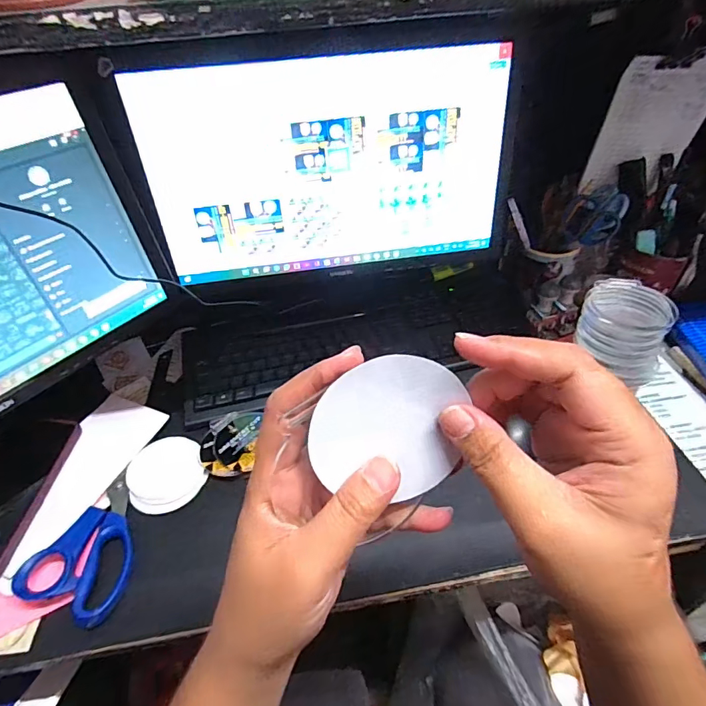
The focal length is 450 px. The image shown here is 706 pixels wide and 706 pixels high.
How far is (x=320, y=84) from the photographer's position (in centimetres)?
48.1

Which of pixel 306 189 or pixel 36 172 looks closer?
pixel 36 172

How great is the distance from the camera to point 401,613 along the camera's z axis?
0.634m

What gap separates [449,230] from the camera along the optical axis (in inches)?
23.36

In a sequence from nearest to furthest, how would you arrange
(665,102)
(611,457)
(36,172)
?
(611,457), (36,172), (665,102)

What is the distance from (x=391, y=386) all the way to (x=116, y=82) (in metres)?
0.463

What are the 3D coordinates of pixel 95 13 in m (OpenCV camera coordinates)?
(-0.132, -0.175, 0.231)

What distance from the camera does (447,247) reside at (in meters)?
0.605

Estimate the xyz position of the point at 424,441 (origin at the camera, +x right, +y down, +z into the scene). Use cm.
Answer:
(3.2, 4.0, 20.3)

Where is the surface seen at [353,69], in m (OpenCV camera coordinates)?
(0.000, -0.302, 0.480)

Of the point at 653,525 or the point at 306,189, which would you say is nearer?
the point at 653,525

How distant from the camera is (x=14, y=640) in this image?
37.1 cm

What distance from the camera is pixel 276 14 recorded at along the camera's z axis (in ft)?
0.798

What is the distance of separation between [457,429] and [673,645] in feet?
0.412

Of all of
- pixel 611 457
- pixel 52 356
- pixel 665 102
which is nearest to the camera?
pixel 611 457

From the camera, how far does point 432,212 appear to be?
577mm

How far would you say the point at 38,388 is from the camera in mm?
464

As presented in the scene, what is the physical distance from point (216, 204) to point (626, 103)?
49.7 cm

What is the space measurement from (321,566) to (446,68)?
52.3 cm

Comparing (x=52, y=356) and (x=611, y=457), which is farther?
(x=52, y=356)

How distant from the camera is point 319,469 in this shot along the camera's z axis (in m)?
0.193

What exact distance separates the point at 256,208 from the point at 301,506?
426 mm

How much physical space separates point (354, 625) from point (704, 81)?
34.81 inches
